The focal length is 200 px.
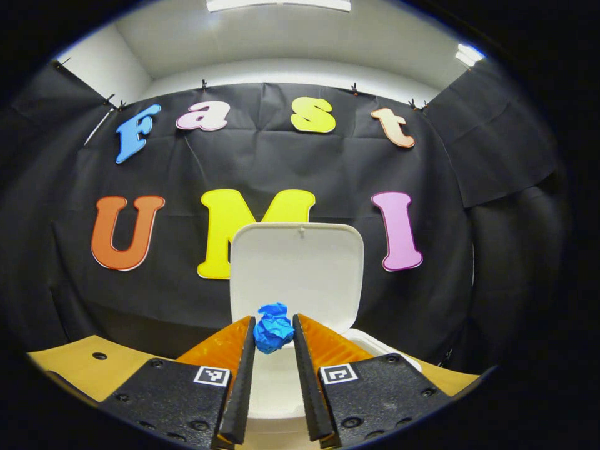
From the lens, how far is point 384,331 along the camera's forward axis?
527mm

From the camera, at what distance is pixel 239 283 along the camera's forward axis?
242 mm

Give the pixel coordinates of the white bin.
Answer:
(278, 387)

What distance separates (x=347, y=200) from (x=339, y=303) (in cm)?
48.3

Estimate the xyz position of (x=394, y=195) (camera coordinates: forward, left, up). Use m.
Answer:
(0.649, -0.336, 0.117)

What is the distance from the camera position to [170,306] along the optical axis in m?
0.42

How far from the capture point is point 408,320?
1.714 ft

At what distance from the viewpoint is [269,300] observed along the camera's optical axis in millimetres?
244

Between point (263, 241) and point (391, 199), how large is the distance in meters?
0.56

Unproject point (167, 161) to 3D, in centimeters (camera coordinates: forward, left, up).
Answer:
(54.1, 44.5, 25.4)

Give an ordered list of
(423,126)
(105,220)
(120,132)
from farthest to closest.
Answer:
(423,126) > (120,132) > (105,220)

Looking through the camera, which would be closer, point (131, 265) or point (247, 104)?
point (131, 265)

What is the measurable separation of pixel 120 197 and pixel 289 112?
0.74 meters

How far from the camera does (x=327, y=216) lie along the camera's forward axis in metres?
0.65

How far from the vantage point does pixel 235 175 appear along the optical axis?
1.946 ft

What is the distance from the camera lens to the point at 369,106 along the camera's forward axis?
801 mm

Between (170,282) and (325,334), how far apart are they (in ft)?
1.69

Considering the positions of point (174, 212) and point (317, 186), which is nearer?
point (174, 212)
